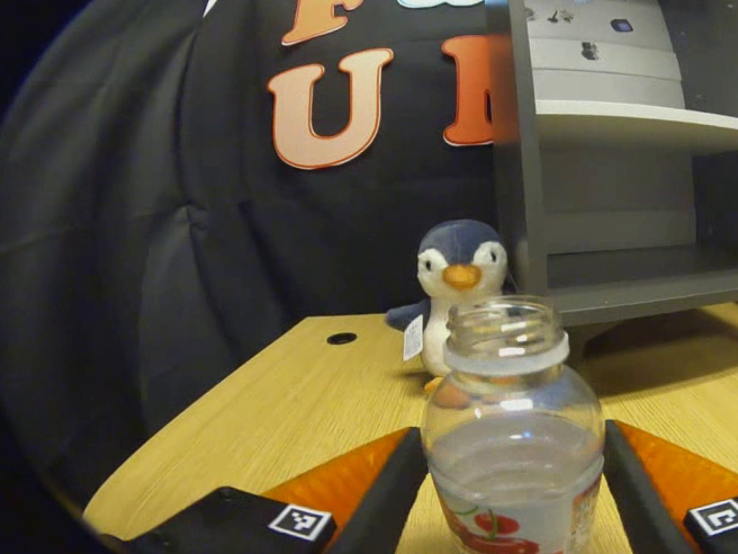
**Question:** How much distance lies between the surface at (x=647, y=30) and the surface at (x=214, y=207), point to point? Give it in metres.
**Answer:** 1.11

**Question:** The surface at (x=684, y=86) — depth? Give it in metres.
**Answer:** 0.37

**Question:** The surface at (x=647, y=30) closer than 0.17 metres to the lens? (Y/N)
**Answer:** N.

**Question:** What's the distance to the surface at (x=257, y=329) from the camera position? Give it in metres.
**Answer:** 0.98

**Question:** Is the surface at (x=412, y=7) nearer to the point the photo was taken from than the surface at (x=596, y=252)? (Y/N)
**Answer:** N.

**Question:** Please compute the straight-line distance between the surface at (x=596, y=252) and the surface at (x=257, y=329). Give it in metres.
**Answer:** 0.87

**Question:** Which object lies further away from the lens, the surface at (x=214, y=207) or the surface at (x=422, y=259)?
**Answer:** surface at (x=214, y=207)

